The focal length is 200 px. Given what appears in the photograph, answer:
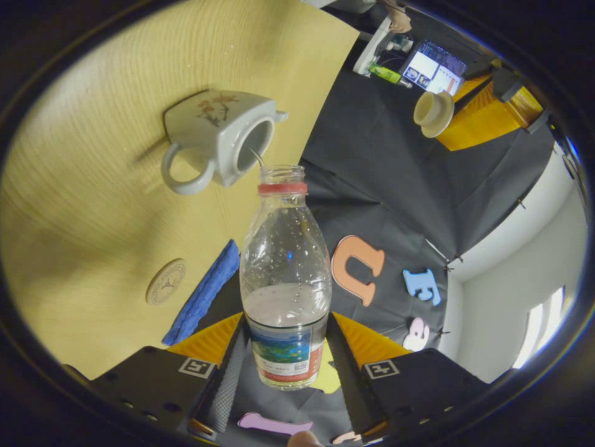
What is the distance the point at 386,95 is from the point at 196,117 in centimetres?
118.7

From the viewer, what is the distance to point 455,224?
3.560ft

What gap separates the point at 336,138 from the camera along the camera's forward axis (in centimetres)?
92.2

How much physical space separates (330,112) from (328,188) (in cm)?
47.3

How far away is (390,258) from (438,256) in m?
0.690

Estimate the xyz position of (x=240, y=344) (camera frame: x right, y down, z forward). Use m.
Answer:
(-0.034, 0.084, 0.097)

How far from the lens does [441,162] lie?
91.9cm

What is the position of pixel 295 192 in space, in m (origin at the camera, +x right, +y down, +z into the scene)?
(-0.001, -0.020, 0.109)

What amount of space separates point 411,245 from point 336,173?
756mm

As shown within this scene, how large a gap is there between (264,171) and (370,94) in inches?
43.56

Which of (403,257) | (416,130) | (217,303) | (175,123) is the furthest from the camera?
(403,257)

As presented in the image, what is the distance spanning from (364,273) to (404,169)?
660mm

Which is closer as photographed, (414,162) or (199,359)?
(199,359)

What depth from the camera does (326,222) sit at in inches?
38.10

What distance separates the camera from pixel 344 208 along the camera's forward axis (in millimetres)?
1065

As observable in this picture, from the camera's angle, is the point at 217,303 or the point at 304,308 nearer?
the point at 304,308

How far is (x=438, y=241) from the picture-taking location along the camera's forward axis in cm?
125.0

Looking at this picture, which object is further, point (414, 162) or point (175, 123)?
point (414, 162)

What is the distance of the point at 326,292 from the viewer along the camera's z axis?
0.362 feet

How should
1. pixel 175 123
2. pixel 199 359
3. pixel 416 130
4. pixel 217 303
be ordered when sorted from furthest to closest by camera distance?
pixel 416 130 → pixel 217 303 → pixel 175 123 → pixel 199 359

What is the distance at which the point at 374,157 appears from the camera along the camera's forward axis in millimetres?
939

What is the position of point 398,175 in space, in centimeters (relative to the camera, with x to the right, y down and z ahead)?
(56.2, -30.4, 96.8)

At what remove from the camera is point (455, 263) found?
4.454 ft
